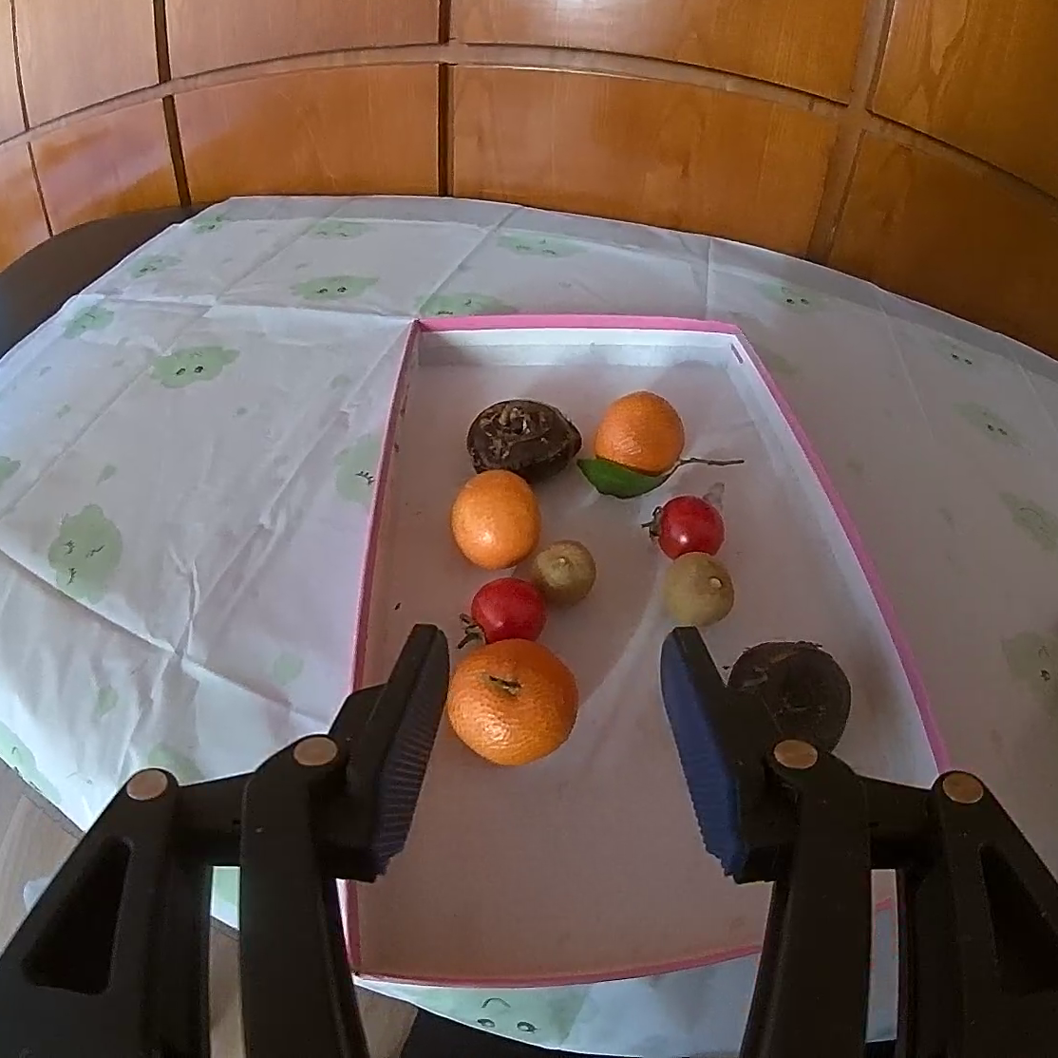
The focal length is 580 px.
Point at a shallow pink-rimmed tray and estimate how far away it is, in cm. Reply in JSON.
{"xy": [569, 867], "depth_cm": 15.3}
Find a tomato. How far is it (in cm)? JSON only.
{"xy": [686, 524], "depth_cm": 22.6}
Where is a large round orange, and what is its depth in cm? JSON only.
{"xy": [511, 700], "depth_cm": 15.9}
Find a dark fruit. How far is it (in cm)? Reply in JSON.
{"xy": [527, 438], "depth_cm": 24.9}
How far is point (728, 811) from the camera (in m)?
0.068
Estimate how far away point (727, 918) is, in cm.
14.1
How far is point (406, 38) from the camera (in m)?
0.431
